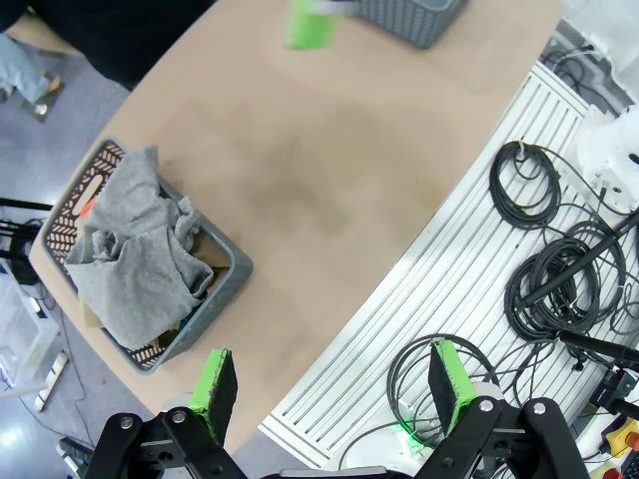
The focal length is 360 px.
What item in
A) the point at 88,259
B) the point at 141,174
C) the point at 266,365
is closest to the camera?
the point at 88,259

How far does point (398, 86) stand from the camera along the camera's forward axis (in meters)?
0.567

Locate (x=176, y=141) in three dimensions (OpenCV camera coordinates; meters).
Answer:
(-0.252, -0.175, 0.598)

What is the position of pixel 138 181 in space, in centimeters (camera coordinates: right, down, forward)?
(-23.2, -7.6, 42.7)

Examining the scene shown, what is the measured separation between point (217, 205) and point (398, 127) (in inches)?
12.69

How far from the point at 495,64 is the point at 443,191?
276mm

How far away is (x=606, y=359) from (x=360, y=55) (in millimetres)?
822

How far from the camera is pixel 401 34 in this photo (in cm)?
55.6

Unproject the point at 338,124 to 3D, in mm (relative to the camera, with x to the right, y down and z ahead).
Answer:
(34, -188, 570)

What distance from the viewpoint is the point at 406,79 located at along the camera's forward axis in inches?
22.31

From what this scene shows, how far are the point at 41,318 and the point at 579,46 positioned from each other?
123.70 inches

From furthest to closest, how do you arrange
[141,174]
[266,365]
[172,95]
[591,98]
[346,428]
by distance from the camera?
1. [591,98]
2. [346,428]
3. [172,95]
4. [266,365]
5. [141,174]

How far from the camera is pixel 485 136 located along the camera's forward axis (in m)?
0.546

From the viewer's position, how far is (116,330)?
0.396 metres

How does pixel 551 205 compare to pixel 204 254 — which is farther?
pixel 551 205

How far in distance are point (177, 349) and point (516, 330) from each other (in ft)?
2.013

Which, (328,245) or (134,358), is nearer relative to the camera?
(134,358)

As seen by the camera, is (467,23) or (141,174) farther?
(467,23)

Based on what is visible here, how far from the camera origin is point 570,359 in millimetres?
619

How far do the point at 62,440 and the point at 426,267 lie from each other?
2058 millimetres

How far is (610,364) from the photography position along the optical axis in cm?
58.1

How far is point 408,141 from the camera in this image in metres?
0.557

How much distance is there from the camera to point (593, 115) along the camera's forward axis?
64.2cm
